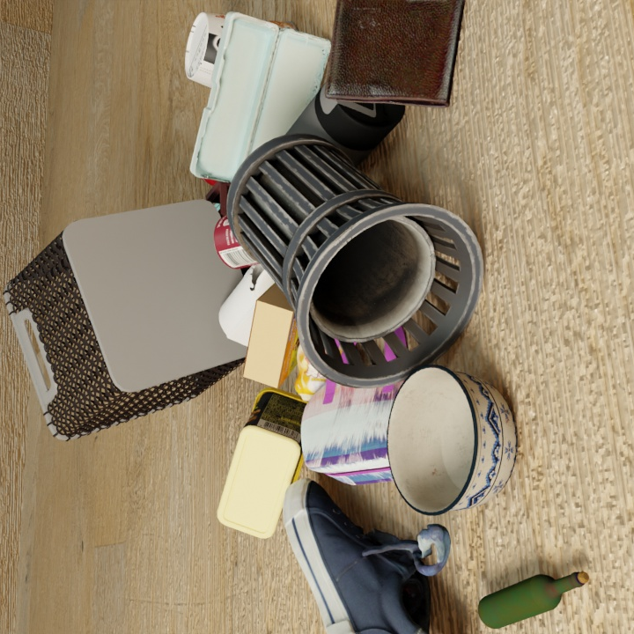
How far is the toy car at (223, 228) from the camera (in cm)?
111.9
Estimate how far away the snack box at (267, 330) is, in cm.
86.3
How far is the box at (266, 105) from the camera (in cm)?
98.4
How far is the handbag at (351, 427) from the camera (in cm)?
76.1
